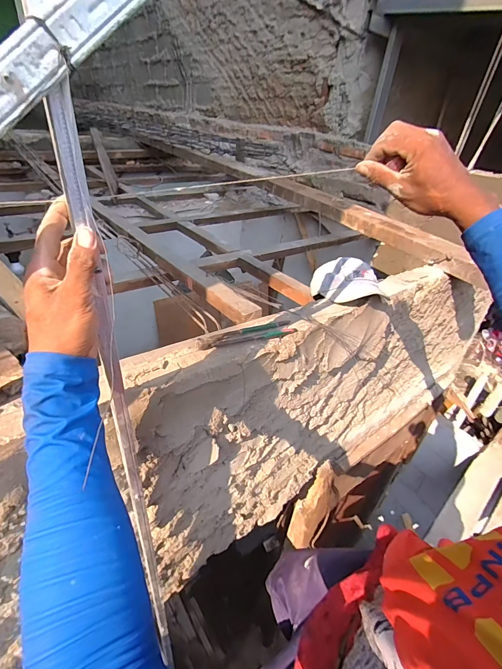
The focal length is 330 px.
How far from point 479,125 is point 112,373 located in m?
1.828

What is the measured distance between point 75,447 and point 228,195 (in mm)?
2083

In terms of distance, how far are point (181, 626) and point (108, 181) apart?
8.203ft

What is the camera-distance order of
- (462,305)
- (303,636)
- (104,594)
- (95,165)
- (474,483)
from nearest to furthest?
(104,594) < (303,636) < (462,305) < (474,483) < (95,165)

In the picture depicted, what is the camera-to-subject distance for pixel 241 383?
0.631 meters

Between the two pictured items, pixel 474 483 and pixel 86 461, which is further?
pixel 474 483

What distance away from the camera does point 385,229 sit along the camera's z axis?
1214 millimetres

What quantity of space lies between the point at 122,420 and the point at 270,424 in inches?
16.56

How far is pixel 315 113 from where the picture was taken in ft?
6.940

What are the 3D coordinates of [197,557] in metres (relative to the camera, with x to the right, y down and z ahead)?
(-0.149, 0.622, 0.916)

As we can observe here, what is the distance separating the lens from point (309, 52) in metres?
2.035

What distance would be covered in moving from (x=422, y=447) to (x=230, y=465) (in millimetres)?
1707

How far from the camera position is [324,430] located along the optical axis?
102.8 centimetres

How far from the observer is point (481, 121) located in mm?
1425

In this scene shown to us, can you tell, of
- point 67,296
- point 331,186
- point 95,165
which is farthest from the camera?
point 95,165

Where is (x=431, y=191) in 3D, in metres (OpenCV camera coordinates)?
(0.208, -0.165, 0.379)

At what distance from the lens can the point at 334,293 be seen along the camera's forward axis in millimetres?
847

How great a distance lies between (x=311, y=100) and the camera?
210.8 centimetres

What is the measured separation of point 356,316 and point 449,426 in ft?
5.027

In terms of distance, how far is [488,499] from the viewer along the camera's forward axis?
1526 millimetres

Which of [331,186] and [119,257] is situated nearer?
[119,257]

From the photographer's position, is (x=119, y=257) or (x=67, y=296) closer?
(x=67, y=296)

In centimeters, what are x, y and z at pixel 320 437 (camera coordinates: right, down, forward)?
(22.2, 33.3, 105.8)
